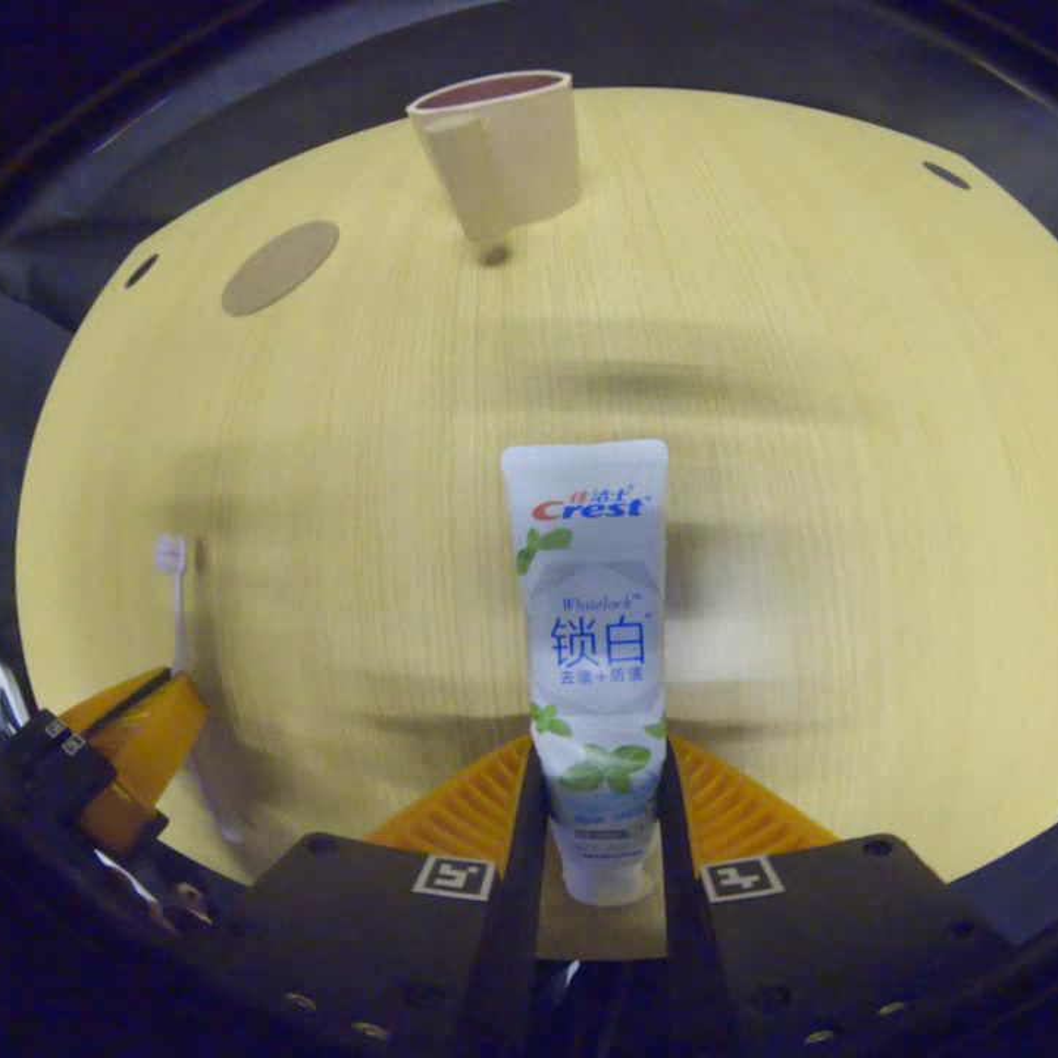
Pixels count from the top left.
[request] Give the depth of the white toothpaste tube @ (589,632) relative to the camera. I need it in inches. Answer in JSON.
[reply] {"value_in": 4.4}
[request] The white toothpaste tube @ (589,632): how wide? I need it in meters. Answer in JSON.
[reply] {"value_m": 0.032}
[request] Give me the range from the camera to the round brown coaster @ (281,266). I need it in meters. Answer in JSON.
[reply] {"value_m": 0.179}
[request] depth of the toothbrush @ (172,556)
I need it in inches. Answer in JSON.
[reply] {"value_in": 6.2}
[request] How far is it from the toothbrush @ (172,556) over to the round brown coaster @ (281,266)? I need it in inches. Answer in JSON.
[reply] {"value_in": 7.6}
